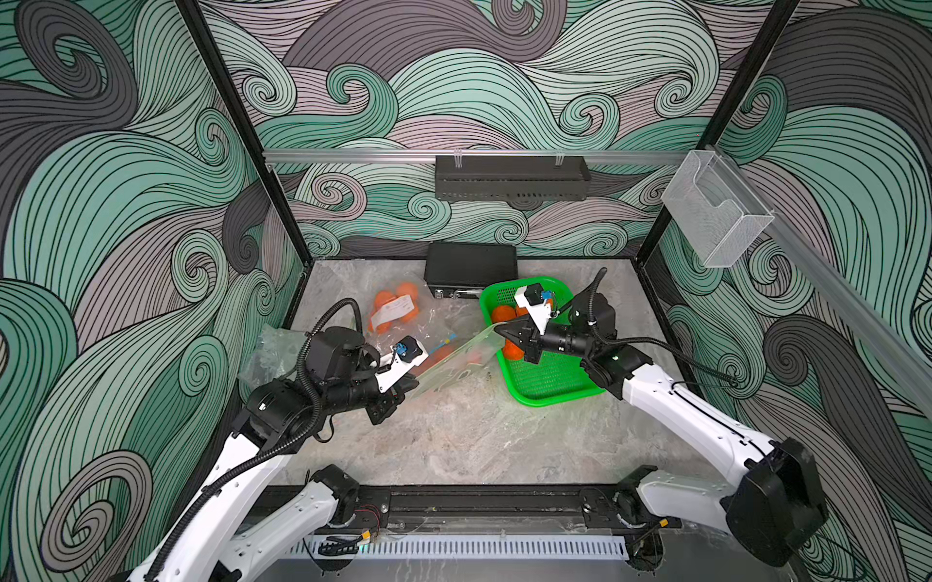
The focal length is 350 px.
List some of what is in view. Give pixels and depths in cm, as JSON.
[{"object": "black flat box", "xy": [444, 264], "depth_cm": 114.6}]
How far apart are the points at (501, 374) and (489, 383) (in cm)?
8.9
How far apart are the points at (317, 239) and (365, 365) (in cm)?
77.2
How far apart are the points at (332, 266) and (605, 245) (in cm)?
95.5
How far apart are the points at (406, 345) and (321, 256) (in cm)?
85.8
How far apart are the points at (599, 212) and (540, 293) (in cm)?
64.4
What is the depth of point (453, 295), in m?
1.081
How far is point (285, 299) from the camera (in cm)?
114.4
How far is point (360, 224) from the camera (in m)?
1.176
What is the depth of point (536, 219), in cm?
116.4
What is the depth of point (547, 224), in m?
1.179
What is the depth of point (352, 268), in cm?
121.9
